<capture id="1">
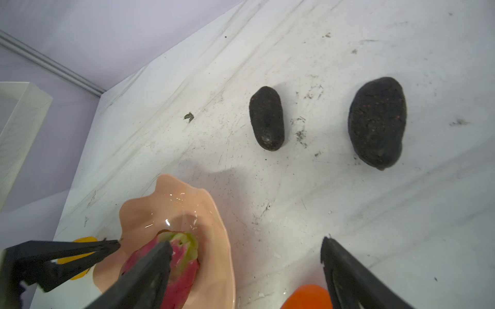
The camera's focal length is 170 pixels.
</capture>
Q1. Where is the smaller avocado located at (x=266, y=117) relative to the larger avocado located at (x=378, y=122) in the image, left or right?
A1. Left

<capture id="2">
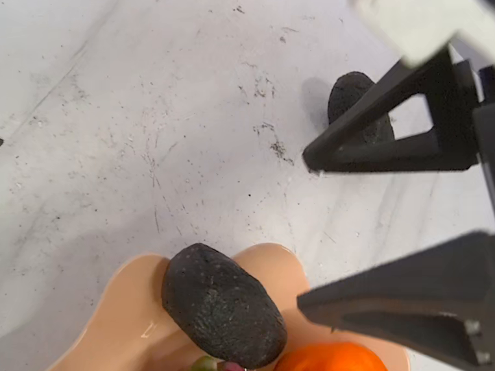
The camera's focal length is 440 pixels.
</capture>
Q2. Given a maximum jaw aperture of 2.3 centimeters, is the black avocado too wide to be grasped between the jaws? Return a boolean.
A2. True

